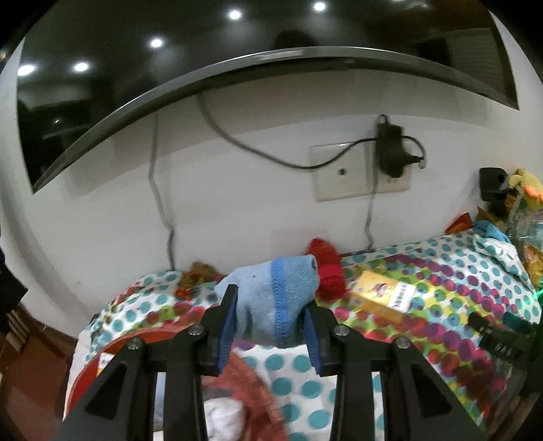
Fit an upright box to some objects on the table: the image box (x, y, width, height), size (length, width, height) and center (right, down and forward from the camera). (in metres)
yellow box: [350, 270, 66, 52], [0.087, 0.054, 0.030], [0.156, 0.107, 0.249] m
red cloth bundle: [307, 238, 38, 64], [0.089, 0.043, 0.049], [0.084, 0.075, 0.312] m

